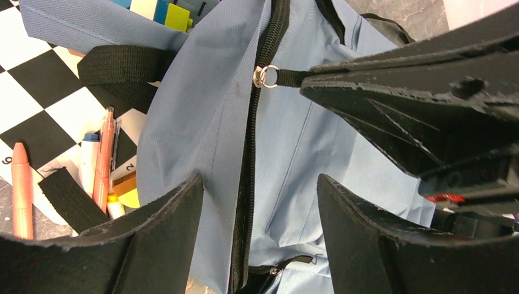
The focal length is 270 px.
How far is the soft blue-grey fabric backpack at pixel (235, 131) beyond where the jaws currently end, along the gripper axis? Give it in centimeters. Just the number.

1.3

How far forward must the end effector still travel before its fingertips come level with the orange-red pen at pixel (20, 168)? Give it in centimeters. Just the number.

4.2

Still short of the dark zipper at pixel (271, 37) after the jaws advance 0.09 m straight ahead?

No.

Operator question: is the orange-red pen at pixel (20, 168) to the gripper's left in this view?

Yes.

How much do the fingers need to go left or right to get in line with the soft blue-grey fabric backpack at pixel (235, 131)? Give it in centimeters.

left 1.3

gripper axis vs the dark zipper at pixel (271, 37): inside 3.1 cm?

No.

